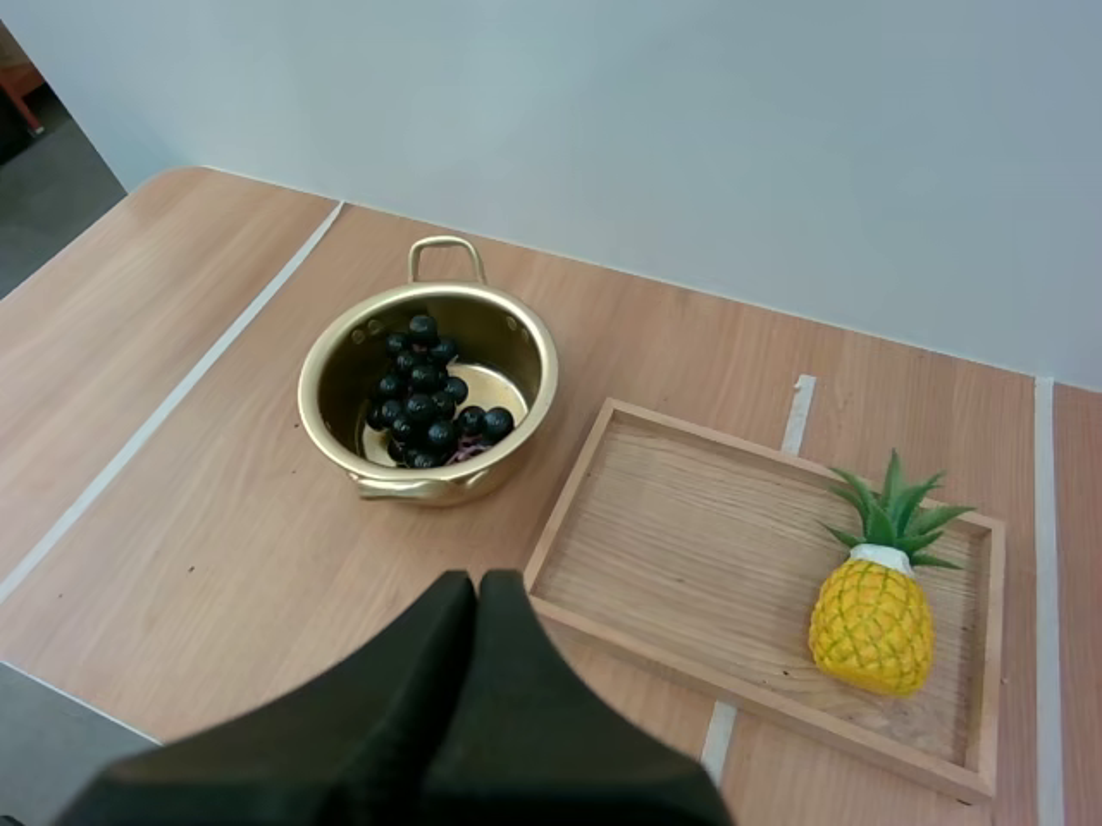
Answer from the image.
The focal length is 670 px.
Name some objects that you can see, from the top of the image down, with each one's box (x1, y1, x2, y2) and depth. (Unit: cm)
- gold metal pot: [298, 236, 558, 506], 48.1 cm
- wooden tray: [525, 399, 1004, 802], 41.1 cm
- yellow toy pineapple: [809, 451, 973, 697], 32.8 cm

